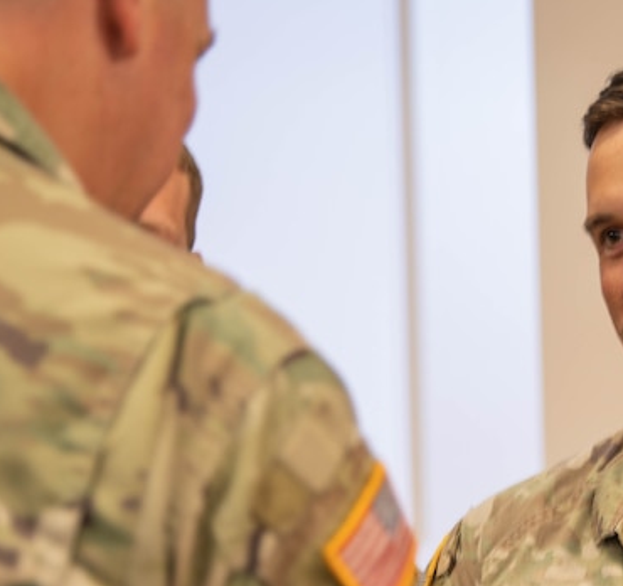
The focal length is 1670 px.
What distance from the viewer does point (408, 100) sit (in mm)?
3922

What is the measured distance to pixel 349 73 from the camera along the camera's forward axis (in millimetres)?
3944

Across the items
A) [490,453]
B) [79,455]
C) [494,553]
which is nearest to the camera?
[79,455]

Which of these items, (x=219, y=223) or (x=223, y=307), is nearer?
(x=223, y=307)

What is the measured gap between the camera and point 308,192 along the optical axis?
12.7 ft

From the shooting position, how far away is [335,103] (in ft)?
12.9

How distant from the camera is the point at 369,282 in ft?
12.6

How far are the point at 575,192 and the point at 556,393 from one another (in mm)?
499

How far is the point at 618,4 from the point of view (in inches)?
163

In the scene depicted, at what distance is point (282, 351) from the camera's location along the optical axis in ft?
2.74

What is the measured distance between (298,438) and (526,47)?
3238 millimetres

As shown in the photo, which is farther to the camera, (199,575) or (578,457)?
(578,457)

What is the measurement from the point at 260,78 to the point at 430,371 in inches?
31.1

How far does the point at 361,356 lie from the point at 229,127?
62 centimetres

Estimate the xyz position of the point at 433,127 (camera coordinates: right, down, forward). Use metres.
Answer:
(0.28, -0.38, 3.92)

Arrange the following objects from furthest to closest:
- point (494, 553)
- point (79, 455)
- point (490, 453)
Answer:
1. point (490, 453)
2. point (494, 553)
3. point (79, 455)

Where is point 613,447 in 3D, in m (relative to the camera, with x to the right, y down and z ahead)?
(0.32, 0.16, 1.74)

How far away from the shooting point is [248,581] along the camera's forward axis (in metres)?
0.79

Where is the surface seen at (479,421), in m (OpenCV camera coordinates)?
(0.39, 0.30, 3.84)

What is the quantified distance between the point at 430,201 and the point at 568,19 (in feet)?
2.11

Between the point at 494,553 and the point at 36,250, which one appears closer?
the point at 36,250

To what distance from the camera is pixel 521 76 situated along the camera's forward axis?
3.95 m

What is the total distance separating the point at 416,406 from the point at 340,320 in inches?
10.3
